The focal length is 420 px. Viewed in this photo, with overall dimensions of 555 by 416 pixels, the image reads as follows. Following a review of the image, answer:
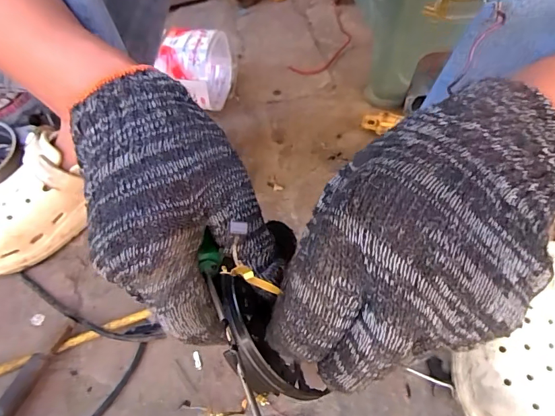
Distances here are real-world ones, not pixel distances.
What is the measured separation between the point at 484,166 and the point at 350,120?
18.06 inches

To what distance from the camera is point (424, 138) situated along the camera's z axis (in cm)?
15.3

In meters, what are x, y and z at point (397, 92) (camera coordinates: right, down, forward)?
(0.164, -0.156, 0.591)

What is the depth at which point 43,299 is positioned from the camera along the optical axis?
443mm

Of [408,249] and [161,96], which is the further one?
[161,96]

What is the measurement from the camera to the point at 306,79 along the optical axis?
650 mm

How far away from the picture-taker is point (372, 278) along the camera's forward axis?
0.13 metres

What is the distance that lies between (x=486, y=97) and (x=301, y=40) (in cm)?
58.8

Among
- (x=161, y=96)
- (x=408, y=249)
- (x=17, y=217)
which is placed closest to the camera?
(x=408, y=249)

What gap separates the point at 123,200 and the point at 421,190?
0.11 metres

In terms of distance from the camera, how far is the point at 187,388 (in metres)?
0.38

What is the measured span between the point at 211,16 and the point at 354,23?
24.8 cm

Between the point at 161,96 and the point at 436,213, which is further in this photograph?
the point at 161,96

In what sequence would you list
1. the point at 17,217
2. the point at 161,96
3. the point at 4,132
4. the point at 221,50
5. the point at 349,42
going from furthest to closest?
the point at 349,42 > the point at 221,50 > the point at 4,132 > the point at 17,217 > the point at 161,96

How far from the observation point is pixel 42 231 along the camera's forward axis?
17.94 inches

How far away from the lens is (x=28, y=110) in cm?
56.3

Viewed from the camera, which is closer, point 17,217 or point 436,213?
point 436,213

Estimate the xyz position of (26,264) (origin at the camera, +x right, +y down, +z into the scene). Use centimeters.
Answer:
(-27.8, 6.4, 46.1)

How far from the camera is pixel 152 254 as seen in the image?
16.5 cm

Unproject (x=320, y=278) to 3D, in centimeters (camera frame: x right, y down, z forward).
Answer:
(1.4, 2.3, 13.6)

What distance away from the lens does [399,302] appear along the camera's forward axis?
128mm

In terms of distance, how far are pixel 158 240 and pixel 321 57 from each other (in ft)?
1.90
